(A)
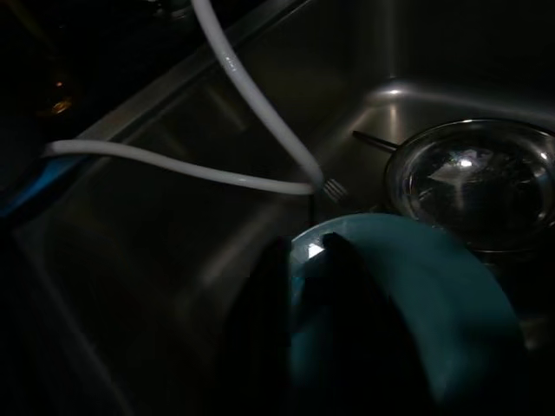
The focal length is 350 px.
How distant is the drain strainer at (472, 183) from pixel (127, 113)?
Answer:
My estimate is 34.6 cm.
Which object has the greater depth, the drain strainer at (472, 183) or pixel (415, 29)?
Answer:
The more distant is pixel (415, 29).
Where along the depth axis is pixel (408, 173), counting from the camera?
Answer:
Estimated at 37.0 cm.
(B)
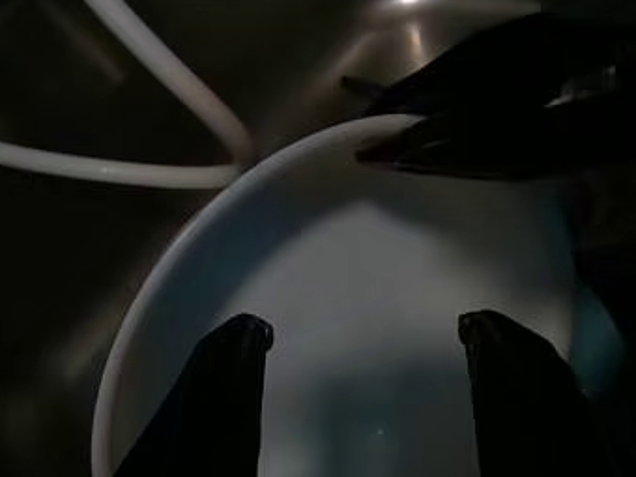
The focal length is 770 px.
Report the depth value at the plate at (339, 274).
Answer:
Maybe 19.5 cm.
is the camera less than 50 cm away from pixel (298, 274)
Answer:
Yes
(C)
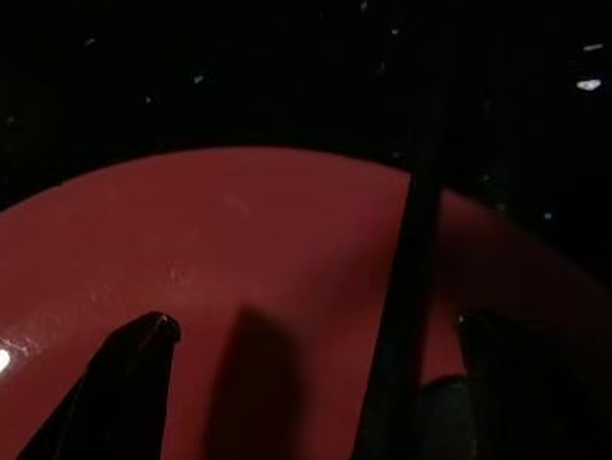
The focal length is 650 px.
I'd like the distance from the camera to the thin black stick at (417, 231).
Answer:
11.8 cm or so.
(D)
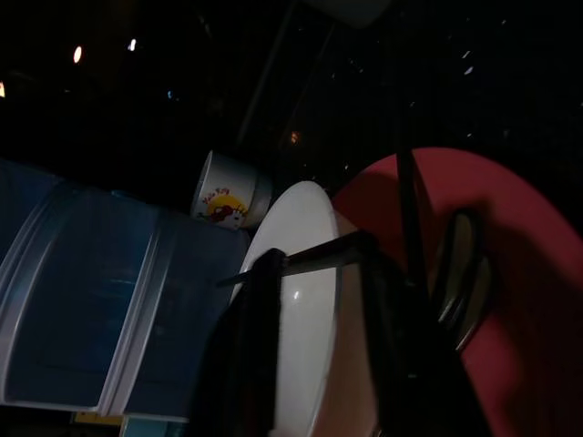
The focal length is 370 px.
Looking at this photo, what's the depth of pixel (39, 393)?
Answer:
Close to 37.8 cm.
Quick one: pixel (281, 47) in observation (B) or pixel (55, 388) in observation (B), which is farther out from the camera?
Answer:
Probably pixel (281, 47) in observation (B).
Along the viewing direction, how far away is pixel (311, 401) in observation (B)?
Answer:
That's 19.5 cm.
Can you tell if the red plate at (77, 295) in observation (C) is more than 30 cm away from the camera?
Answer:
No
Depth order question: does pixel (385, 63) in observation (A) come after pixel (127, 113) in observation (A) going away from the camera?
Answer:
Yes
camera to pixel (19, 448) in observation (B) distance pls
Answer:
Looks like 41.1 cm.
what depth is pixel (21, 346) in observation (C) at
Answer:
15.2 cm.
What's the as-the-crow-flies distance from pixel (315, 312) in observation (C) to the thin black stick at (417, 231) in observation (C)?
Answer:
Somewhere around 2.5 cm.
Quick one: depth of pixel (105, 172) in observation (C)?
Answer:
The depth is 15.1 cm.
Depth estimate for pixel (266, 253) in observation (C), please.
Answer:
13.6 cm from the camera.
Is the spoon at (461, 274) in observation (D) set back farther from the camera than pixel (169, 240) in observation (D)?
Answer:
No
